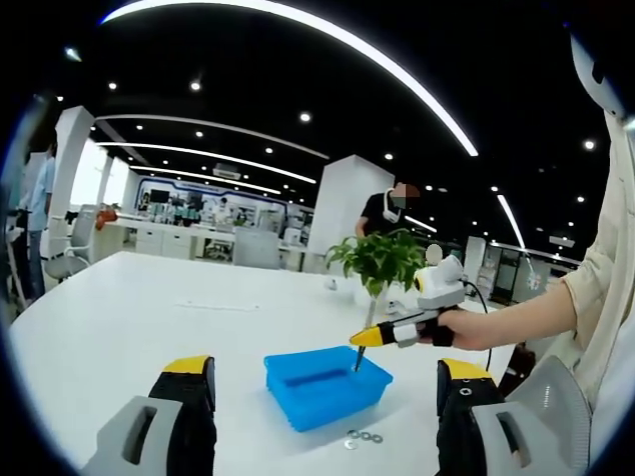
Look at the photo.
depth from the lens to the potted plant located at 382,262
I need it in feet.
About 2.3 feet from the camera.

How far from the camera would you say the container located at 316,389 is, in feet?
The camera is 0.9 feet from the container located at 316,389.

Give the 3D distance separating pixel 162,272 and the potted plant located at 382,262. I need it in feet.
2.7 feet

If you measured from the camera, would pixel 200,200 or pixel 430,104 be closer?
Going with pixel 430,104.

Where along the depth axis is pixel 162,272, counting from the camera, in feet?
2.1 feet.

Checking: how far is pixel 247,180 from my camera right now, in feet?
Approximately 17.1 feet.

